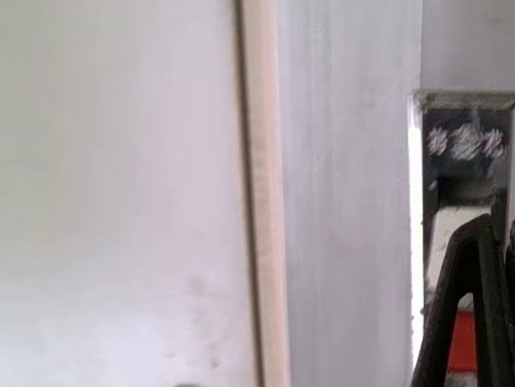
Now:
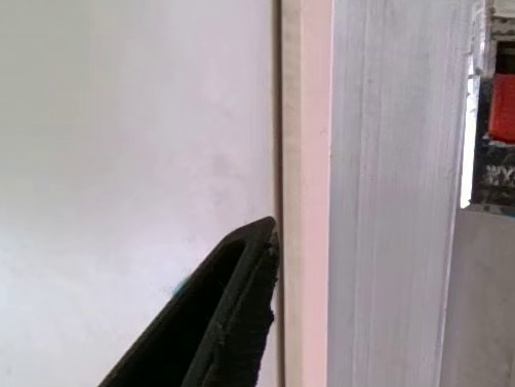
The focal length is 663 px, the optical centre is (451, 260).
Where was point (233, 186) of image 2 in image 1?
[210, 304]
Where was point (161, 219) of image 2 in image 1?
[140, 336]
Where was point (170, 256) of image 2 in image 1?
[150, 371]
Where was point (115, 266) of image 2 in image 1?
[95, 384]
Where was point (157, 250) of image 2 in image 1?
[137, 367]
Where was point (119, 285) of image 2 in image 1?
out of view
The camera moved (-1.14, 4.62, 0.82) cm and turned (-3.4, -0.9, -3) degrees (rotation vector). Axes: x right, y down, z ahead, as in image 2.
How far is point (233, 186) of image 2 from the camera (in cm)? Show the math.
Match in image 1: (210, 304)
Lens distortion: small
Corrected for the turn = (210, 304) rotated by (3.4, 0.9, 3) degrees = (221, 252)
Shift in y = 252 − 186 = 66 px
Pixels from centre = 252 − 260 = -8 px
Depth = (focal length × move down − pixels from centre × move ahead) ÷ shift = (663 × 4.62 − (-8) × 0.82) ÷ 66 = (3063.06 − (-6.56)) ÷ 66 = 3069.62 ÷ 66 = 46.5 cm
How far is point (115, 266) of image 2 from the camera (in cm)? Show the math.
Match in image 1: (95, 384)
Lens distortion: small
Corrected for the turn = (95, 384) rotated by (3.4, 0.9, 3) degrees = (106, 325)
Shift in y = 325 − 266 = 59 px
Pixels from centre = 325 − 260 = 65 px
Depth = (focal length × move down − pixels from centre × move ahead) ÷ shift = (663 × 4.62 − 65 × 0.82) ÷ 59 = (3063.06 − 53.3) ÷ 59 = 3009.76 ÷ 59 = 51.0 cm
